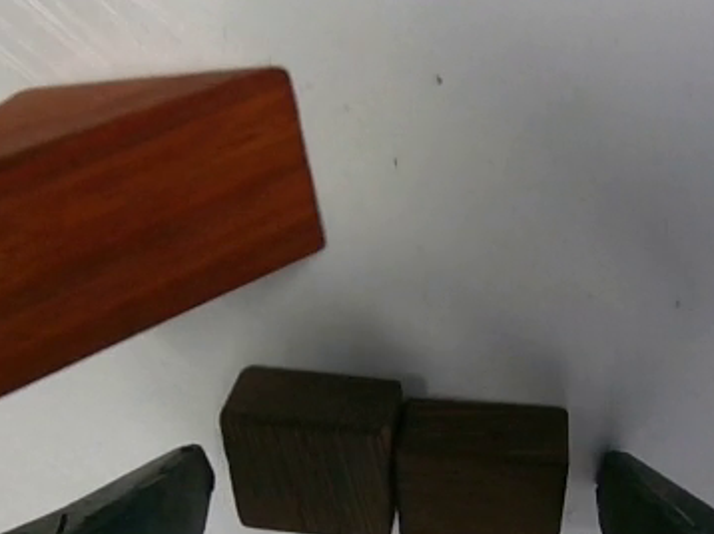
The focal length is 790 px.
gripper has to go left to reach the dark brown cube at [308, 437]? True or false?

True.

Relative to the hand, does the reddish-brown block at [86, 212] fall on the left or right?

Left.

